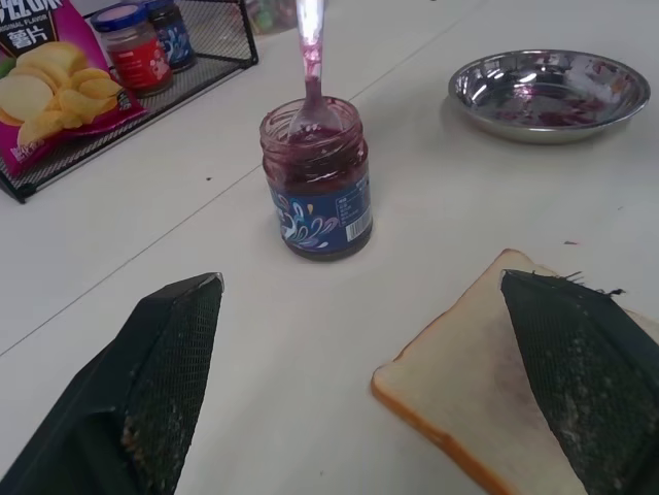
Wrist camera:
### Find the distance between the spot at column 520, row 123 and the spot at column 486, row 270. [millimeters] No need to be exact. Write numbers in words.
one hundred seventy-one millimetres

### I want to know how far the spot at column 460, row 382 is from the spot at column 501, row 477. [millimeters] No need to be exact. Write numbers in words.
thirty-six millimetres

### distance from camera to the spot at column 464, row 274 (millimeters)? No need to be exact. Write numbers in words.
two hundred twenty-one millimetres

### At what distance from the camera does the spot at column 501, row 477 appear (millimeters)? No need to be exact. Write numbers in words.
one hundred forty millimetres

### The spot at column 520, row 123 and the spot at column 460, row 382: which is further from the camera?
the spot at column 520, row 123

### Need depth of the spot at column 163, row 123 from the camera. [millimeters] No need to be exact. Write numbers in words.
four hundred nine millimetres

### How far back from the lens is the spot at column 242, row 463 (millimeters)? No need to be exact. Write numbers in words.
one hundred sixty-eight millimetres

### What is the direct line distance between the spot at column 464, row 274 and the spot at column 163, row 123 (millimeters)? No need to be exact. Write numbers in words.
three hundred thirty-eight millimetres

